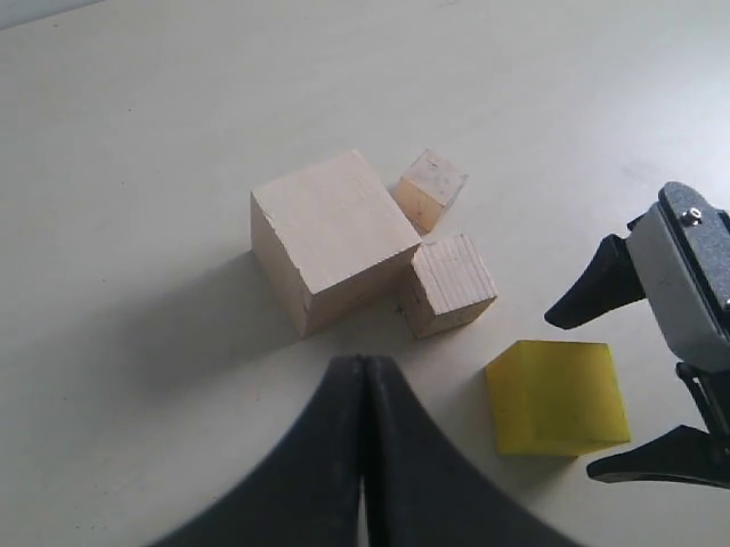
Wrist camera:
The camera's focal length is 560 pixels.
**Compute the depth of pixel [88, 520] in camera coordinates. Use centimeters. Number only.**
31.9

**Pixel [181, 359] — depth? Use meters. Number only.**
0.368

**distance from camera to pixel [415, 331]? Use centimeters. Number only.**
39.8

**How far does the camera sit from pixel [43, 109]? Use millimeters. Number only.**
442

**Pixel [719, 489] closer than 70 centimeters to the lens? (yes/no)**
Yes

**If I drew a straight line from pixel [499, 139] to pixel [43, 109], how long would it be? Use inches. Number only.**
14.8

